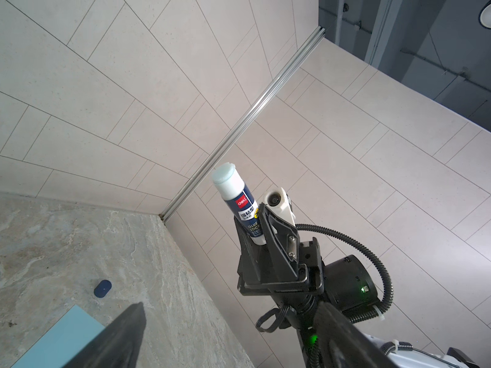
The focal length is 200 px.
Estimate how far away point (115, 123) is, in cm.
54.3
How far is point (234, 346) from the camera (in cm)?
63.9
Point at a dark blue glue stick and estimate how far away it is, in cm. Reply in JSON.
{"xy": [229, 183], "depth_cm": 17.9}
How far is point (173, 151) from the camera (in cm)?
73.8
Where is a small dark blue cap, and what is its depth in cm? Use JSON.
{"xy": [104, 286], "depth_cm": 44.1}
